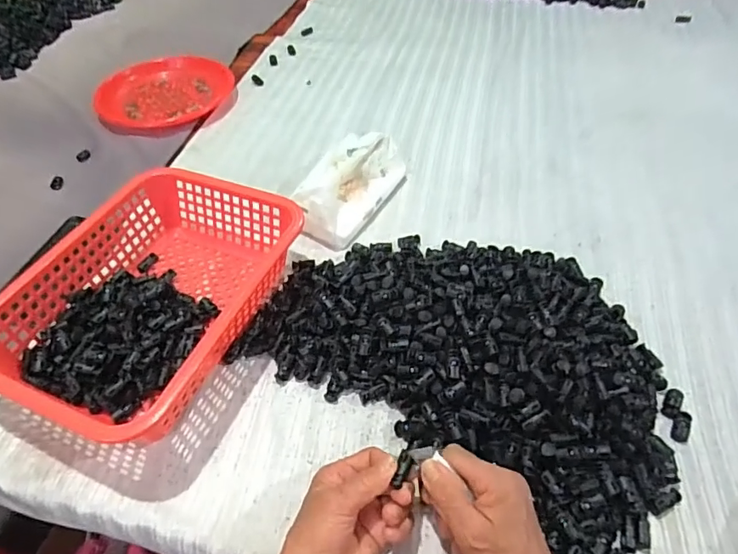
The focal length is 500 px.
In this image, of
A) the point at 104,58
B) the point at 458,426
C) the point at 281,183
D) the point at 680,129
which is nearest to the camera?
the point at 458,426

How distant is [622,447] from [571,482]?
5.5 centimetres

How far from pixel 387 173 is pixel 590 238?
25.8 centimetres

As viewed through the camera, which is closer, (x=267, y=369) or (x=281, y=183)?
(x=267, y=369)

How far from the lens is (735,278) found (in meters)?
0.559

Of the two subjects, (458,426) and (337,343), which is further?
(337,343)

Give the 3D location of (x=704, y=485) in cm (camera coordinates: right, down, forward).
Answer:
(27.7, 17.3, 43.5)

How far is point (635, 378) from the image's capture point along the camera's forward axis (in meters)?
0.472

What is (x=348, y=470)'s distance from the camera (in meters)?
0.389

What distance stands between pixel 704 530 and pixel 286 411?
351mm

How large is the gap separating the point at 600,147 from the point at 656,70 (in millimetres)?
247

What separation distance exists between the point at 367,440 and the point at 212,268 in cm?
26.8

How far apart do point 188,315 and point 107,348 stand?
8.3cm

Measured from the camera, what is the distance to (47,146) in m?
0.716

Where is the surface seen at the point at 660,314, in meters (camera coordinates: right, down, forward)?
(0.300, 0.039, 0.541)

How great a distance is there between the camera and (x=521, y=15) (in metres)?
1.014

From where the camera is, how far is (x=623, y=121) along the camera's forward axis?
76.0cm

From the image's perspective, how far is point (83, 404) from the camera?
0.446m

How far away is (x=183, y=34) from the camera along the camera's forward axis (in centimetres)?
96.7

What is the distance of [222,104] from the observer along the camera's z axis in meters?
0.807

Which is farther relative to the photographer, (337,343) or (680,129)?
(680,129)

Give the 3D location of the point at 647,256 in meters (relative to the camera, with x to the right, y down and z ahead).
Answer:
(0.312, -0.023, 0.586)

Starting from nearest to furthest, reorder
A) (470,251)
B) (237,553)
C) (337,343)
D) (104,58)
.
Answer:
(237,553), (337,343), (470,251), (104,58)
